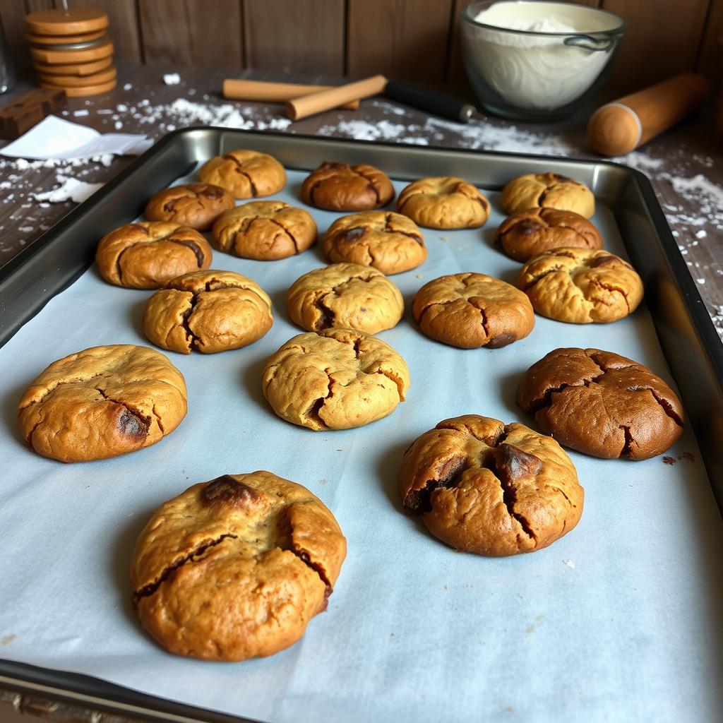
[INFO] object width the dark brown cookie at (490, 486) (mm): 70
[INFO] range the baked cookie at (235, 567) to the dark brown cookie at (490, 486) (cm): 10
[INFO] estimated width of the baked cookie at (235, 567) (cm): 8
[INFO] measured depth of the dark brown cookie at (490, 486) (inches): 17
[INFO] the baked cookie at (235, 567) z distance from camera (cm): 41
